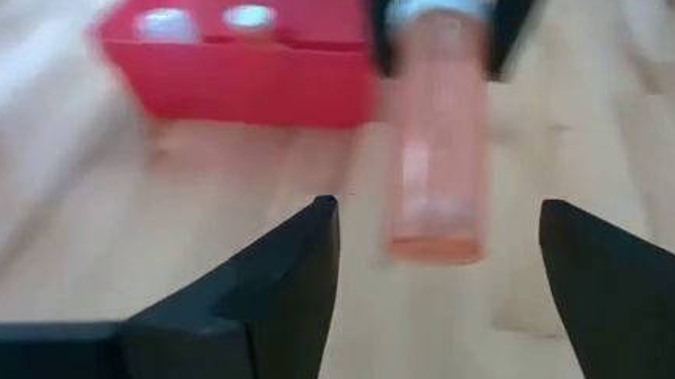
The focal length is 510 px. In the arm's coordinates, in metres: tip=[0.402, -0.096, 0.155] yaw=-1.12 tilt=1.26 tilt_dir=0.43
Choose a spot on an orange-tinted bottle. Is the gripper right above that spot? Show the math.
Orange-tinted bottle: at (435, 219)
Going straight down, the gripper lands at: (444, 219)
Error right in the image ≈ -0.003 m
Error up in the image ≈ -0.005 m
Image right, in the arm's axes = (cos(yaw), sin(yaw)) = (cos(-1.12), sin(-1.12)) = (0.436, -0.900)
Image up, in the arm's axes = (-sin(yaw), cos(yaw)) = (0.900, 0.436)
Move = error right * image right + error up * image up = -0.003 * (0.436, -0.900) + (-0.005) * (0.900, 0.436) = (-0.006, 0.001) m
Goal = tip + move = (0.402, -0.096) + (-0.006, 0.001) = (0.396, -0.095) m
Distance to move = sqrt((-0.006)^2 + 0.001^2) = 0.006 m
Lined up (within 0.02 m)? 0.006 < 0.02, so yes
